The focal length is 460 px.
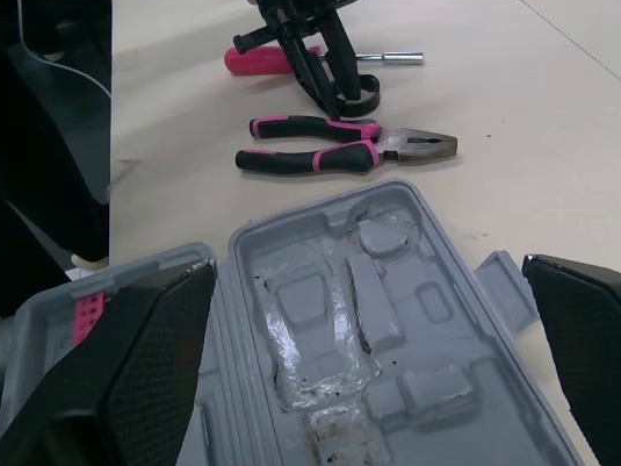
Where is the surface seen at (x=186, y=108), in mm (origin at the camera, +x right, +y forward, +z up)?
(-108, 400, 108)

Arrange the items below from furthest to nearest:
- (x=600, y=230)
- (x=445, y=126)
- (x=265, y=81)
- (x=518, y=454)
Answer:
1. (x=265, y=81)
2. (x=445, y=126)
3. (x=600, y=230)
4. (x=518, y=454)

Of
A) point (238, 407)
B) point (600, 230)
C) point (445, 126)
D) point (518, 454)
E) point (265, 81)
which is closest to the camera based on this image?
point (518, 454)

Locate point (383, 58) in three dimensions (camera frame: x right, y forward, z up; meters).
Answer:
(0.064, 0.391, 0.151)

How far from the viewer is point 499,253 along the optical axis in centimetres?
23.1

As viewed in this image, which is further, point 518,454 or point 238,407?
point 238,407

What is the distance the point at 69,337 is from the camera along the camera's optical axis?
269 mm

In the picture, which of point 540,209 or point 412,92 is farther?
point 412,92

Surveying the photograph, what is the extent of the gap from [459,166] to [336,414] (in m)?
0.18

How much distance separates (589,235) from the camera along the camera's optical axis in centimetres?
25.6

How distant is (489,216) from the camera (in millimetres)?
277

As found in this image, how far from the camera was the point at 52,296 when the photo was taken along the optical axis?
0.889 feet

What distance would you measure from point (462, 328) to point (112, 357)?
196 millimetres

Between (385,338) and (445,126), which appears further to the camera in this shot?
(445,126)

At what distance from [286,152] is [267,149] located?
0.051 ft

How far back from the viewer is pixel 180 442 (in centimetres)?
8.1

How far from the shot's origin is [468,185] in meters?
0.29

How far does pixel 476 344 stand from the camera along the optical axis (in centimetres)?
21.9

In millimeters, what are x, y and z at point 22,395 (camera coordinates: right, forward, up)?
(-148, 238, -83)

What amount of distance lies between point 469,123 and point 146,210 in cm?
24.3

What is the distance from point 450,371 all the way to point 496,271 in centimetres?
5.7

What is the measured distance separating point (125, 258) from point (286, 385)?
146mm

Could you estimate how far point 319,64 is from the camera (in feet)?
1.12
